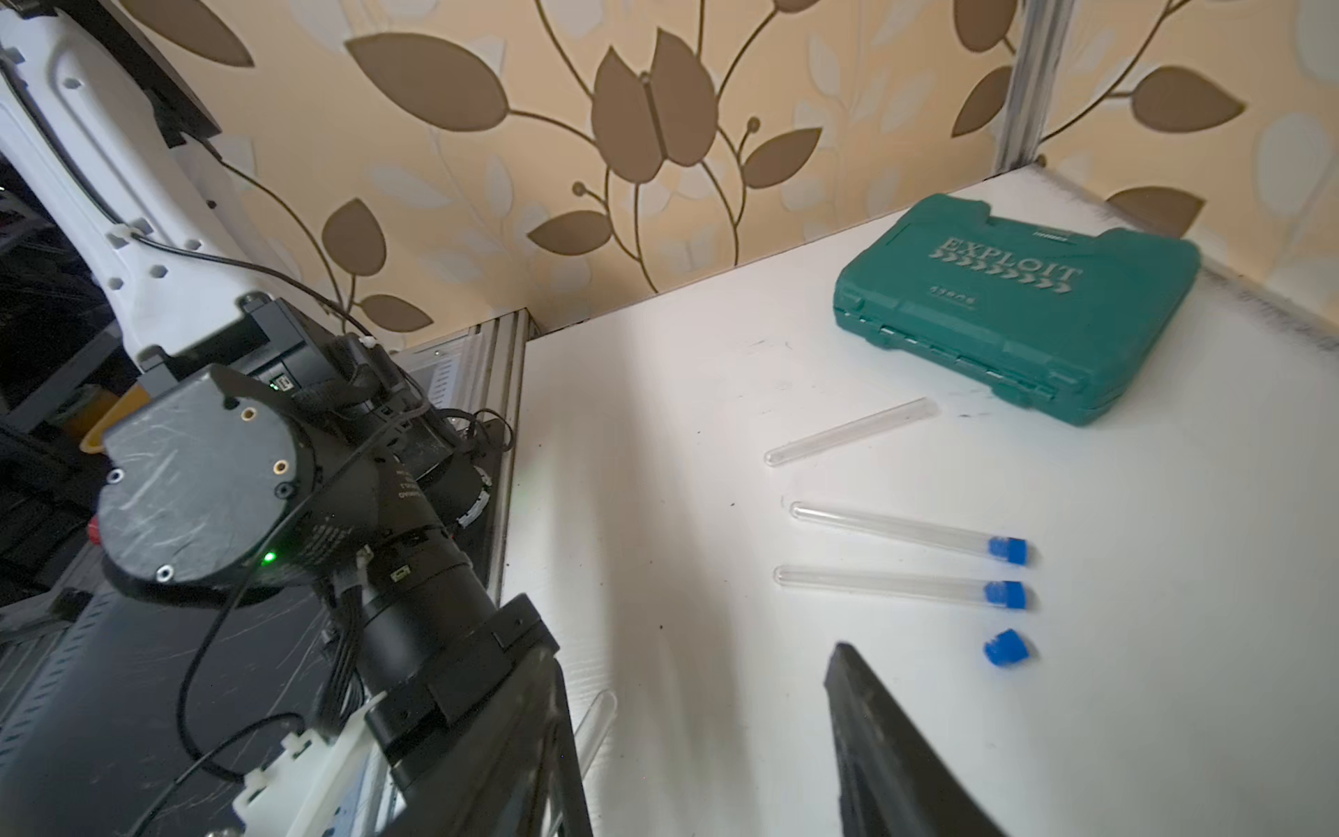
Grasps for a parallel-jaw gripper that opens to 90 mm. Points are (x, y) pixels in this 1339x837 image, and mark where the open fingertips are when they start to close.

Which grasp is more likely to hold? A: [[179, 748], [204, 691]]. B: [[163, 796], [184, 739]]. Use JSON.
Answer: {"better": "A", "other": "slips"}

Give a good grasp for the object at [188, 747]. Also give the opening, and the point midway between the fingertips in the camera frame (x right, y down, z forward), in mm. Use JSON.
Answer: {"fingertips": [[194, 715], [213, 669]], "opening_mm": 28, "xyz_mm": [-337, 186, 332]}

